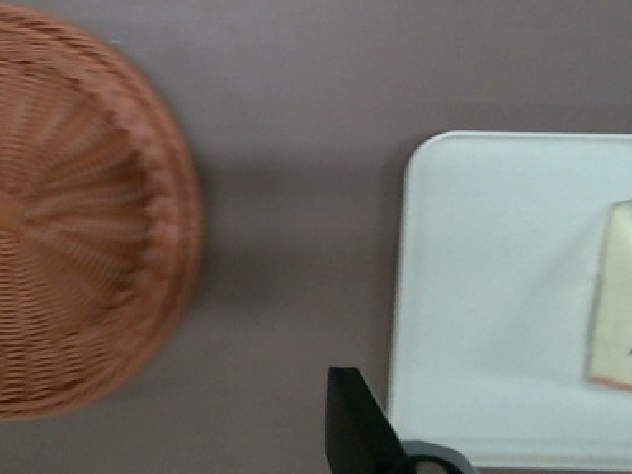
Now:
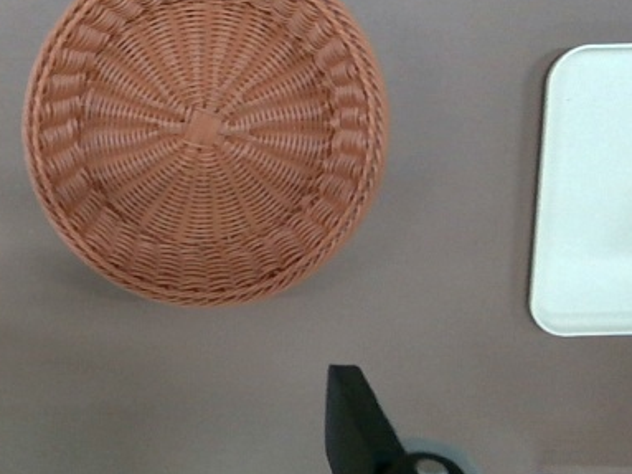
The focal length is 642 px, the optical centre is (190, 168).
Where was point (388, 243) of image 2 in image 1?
[224, 348]
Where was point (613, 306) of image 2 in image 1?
[486, 432]
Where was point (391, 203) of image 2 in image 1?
[227, 303]
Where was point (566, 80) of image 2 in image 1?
[430, 170]
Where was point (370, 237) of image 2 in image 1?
[203, 339]
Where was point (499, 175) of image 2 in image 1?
[353, 276]
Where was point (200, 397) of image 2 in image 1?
out of view
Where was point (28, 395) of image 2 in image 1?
out of view
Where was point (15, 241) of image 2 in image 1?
out of view
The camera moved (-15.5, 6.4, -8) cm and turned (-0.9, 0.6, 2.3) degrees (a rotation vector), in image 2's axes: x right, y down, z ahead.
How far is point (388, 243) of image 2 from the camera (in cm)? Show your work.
Same point in image 1: (224, 348)
Lens distortion: small
Corrected for the turn = (224, 348) rotated by (0.9, -0.6, -2.3) degrees = (224, 336)
Parallax in x = 224 − 388 = -164 px
Pixels from centre = 224 − 190 = 34 px
Depth = (focal length × move right − pixels from centre × move ahead) ÷ parallax = (642 × (-15.5) − 34 × (-8)) ÷ (-164) = (-9951 − (-272)) ÷ (-164) = -9679 ÷ (-164) = 59.0 cm
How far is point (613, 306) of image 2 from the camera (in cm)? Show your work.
Same point in image 1: (486, 432)
Lens distortion: small
Corrected for the turn = (486, 432) rotated by (0.9, -0.6, -2.3) degrees = (486, 407)
Parallax in x = 486 − 613 = -127 px
Pixels from centre = 486 − 190 = 296 px
Depth = (focal length × move right − pixels from centre × move ahead) ÷ parallax = (642 × (-15.5) − 296 × (-8)) ÷ (-127) = (-9951 − (-2368)) ÷ (-127) = -7583 ÷ (-127) = 59.7 cm
